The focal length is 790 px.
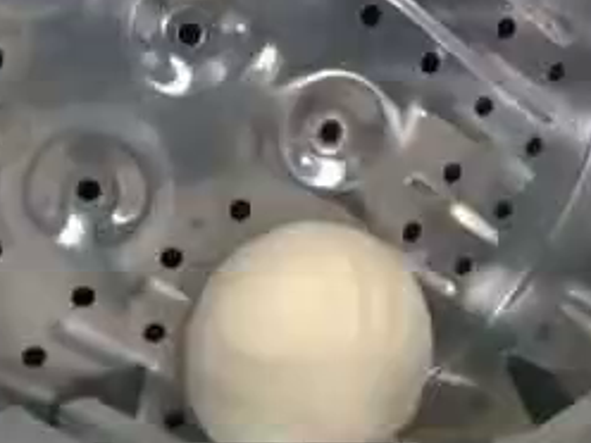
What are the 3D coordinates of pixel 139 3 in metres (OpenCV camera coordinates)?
(-0.042, -0.059, 0.211)

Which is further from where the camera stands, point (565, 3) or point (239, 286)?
point (565, 3)

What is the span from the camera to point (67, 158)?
220mm

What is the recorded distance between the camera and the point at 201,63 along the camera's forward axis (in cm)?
22.1

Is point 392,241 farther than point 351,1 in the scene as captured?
Yes

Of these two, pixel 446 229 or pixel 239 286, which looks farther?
pixel 446 229

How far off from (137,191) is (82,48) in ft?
0.142

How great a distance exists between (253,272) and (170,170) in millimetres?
40

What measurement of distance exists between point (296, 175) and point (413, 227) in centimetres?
4.7

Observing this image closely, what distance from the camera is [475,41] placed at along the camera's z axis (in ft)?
0.791

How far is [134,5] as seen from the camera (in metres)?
0.211

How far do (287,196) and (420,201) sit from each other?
0.044 m

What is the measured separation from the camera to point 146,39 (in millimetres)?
215

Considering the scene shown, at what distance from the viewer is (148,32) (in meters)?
0.215

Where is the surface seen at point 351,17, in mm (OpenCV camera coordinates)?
(16, -59, 229)

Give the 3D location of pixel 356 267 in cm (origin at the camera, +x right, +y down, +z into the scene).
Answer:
(1.6, 1.2, 21.4)

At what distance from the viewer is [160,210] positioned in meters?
0.232

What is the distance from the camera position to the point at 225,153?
23.2 centimetres

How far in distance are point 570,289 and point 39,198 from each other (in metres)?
0.164

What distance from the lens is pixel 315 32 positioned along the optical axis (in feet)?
0.745

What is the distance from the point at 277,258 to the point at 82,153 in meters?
0.062
